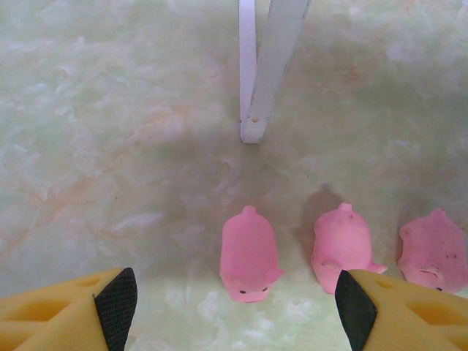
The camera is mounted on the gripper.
> If something is placed just right of the speckled pig at column 433, row 252 in the picture, is it on the side of the speckled pig at column 433, row 252 that faces the white shelf leg at column 263, row 73?
a: no b: yes
a
> A gripper heading camera-right to come level with the speckled pig at column 433, row 252 halts here. Which error is this, stopped short or overshot?
a: stopped short b: overshot
a
> If a banner gradually covered the image from the bottom up, which of the white shelf leg at column 263, row 73 or the speckled pig at column 433, row 252 would be hidden first?
a: the white shelf leg b: the speckled pig
b
